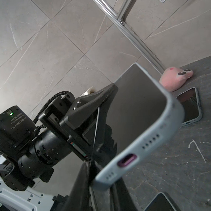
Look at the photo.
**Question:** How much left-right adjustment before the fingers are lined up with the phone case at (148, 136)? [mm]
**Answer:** Right: 27 millimeters.

